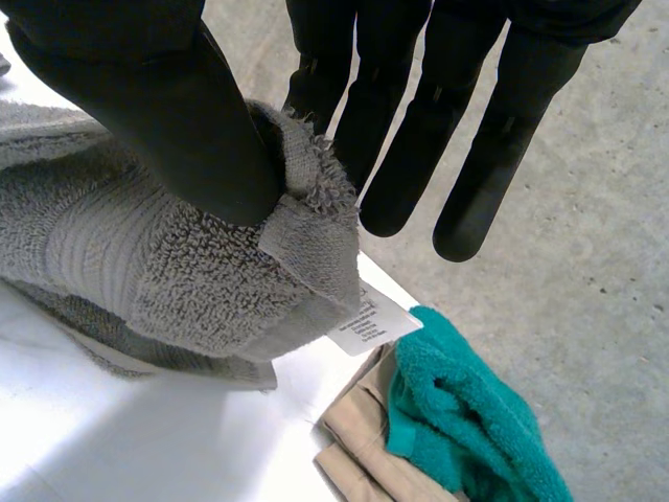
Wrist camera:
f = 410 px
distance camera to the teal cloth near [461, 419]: 10.9 inches.
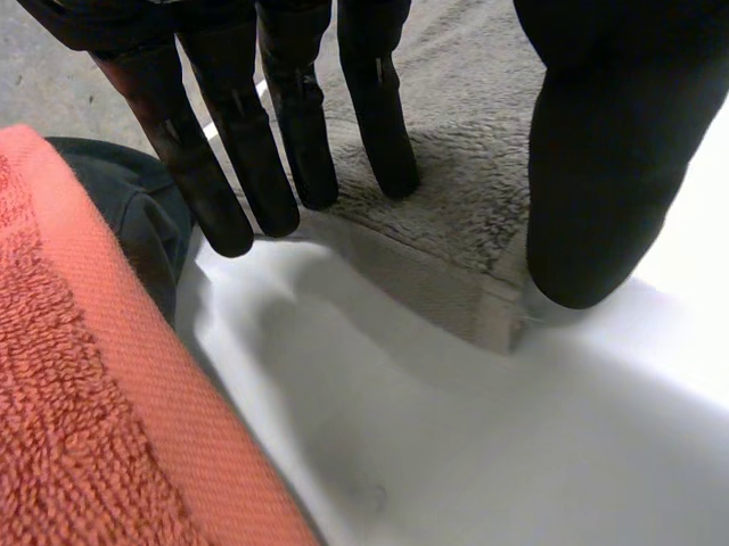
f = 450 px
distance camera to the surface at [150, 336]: 3.6 inches.
